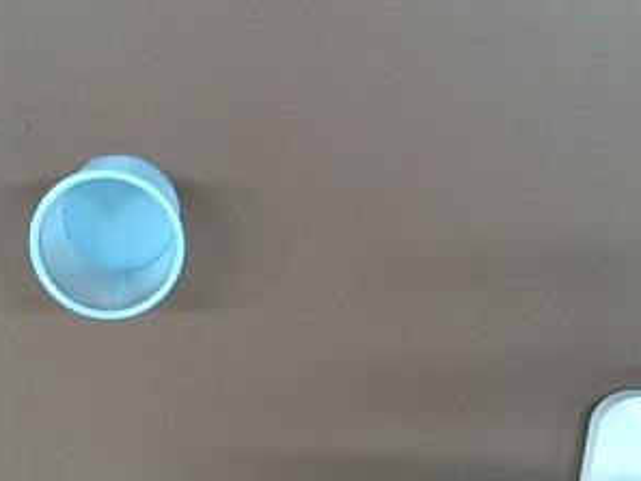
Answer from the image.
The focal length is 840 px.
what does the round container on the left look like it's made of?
it looks like it's made of fine metal mesh with a solid rim.
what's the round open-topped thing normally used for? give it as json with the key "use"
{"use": "holding pens and pencils"}
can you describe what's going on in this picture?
a light blue, round mesh holder sits empty on a plain brown surface, toward the left. the rounded corner of something white pokes in at the bottom right. the rest of the surface is pretty much bare.
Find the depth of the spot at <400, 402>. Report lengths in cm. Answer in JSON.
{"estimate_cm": 63.1}
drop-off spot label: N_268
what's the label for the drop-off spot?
the drop-off spot is labelled N_268.
